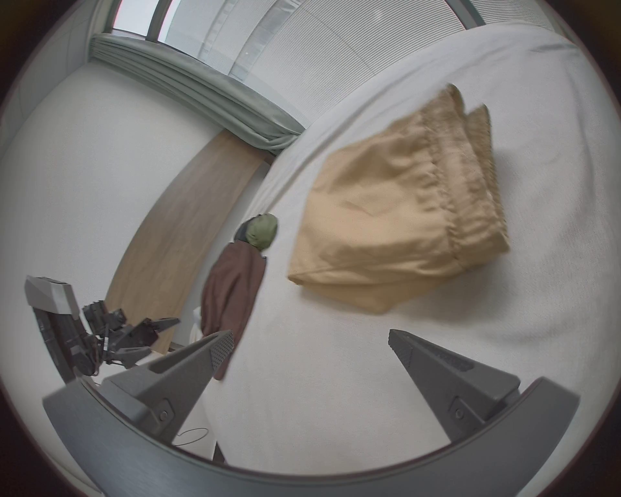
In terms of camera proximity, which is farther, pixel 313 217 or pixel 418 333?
pixel 313 217

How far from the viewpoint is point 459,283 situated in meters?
0.093

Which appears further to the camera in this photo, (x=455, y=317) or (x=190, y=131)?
(x=190, y=131)

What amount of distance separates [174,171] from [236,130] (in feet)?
1.672

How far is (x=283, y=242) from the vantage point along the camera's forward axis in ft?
1.159

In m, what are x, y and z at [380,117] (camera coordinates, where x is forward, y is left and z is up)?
(0.288, -0.152, 0.281)

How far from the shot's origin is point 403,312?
0.118 metres

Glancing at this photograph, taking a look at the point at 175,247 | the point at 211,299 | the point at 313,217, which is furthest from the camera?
the point at 175,247

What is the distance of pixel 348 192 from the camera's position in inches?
7.49

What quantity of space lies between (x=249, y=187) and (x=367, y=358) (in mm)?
1171

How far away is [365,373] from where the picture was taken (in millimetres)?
115

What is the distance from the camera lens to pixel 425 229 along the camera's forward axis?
91 millimetres

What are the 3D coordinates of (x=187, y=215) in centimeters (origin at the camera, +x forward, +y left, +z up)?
(78.0, 66.7, 17.9)

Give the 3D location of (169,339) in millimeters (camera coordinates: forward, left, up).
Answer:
(601, 678, -441)

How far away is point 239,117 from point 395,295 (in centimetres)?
133.9

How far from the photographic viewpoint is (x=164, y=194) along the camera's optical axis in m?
0.717

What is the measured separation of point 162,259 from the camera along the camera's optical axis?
66.7 centimetres

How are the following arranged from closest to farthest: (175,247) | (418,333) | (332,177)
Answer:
(418,333), (332,177), (175,247)

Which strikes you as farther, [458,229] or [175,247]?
[175,247]

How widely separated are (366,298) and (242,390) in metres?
0.266

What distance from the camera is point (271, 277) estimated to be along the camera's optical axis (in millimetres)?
324

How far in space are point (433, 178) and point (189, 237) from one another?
3.247 feet

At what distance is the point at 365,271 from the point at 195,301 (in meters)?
0.919
